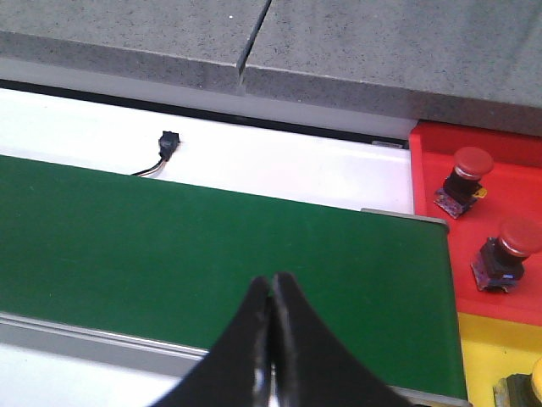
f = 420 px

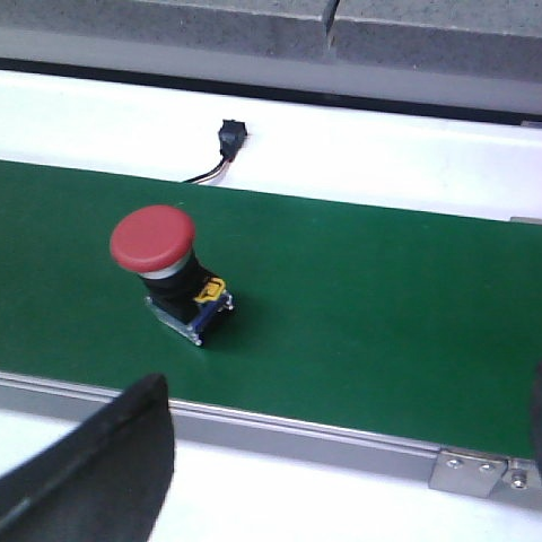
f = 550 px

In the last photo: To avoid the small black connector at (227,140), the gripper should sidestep right.
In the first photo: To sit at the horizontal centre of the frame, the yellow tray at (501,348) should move left.
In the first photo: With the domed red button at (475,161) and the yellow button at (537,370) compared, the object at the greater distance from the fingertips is the domed red button.
